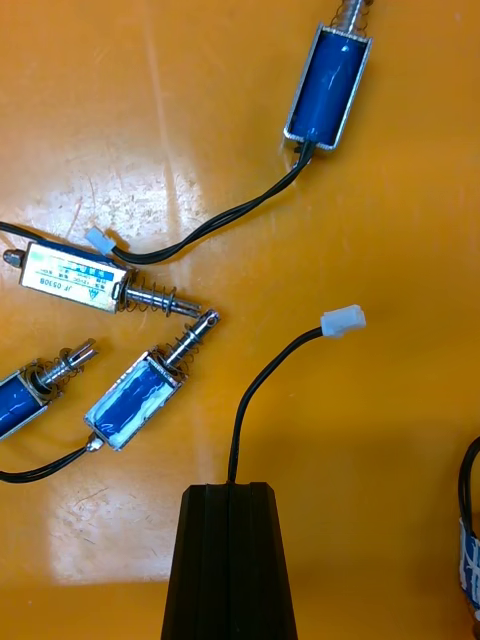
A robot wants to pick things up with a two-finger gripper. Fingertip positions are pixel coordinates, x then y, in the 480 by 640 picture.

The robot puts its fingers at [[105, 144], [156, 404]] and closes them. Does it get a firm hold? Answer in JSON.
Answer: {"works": false, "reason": "finger_hits_object"}

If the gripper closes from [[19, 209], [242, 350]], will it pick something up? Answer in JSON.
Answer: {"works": true}

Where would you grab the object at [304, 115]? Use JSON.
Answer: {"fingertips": [[18, 202], [244, 356]]}

